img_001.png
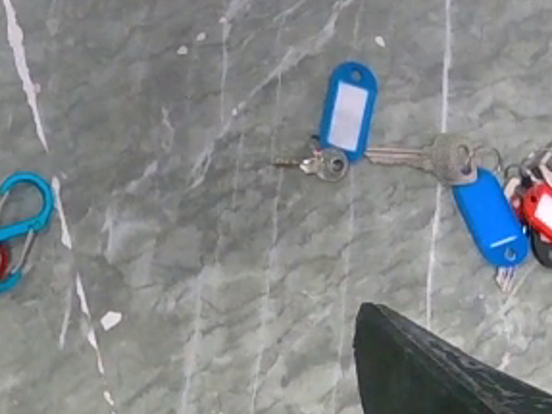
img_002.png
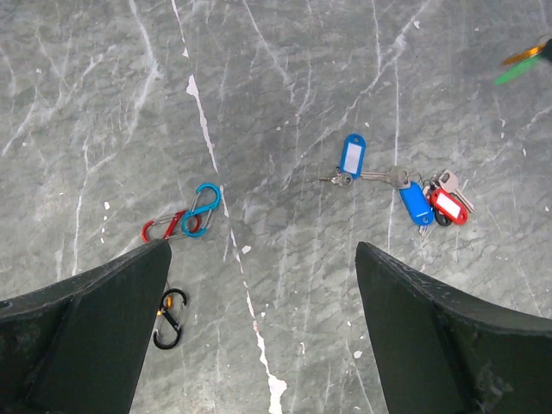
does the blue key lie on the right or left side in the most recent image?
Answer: right
